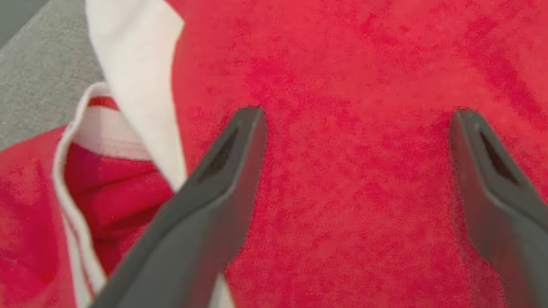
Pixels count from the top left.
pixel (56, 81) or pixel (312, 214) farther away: Pixel (56, 81).
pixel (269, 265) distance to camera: 90 mm.
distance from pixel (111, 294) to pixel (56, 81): 152 mm.
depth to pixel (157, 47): 116 mm.
